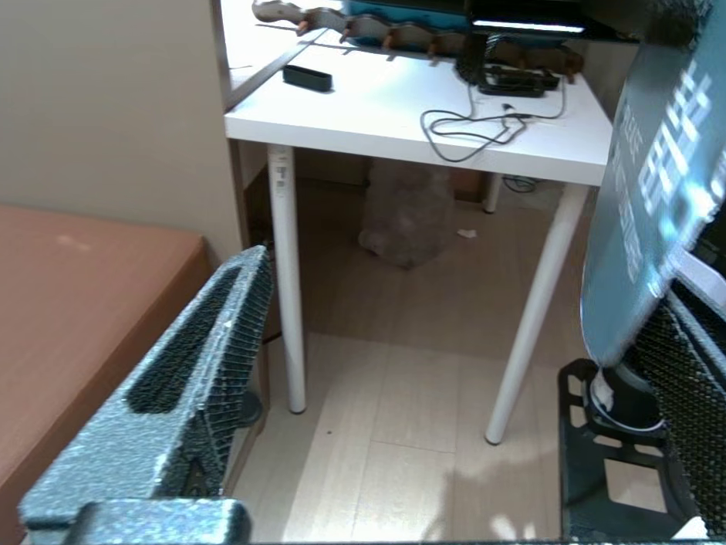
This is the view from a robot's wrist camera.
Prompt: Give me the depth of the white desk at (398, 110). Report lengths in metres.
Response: 0.784 m from the camera.

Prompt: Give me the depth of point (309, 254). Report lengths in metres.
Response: 1.676 m from the camera.

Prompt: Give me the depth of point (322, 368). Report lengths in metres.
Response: 1.304 m from the camera.

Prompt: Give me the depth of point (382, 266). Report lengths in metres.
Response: 1.640 m from the camera.

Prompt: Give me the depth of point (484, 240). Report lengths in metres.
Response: 1.791 m from the camera.

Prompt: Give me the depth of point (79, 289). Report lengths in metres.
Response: 0.735 m from the camera.

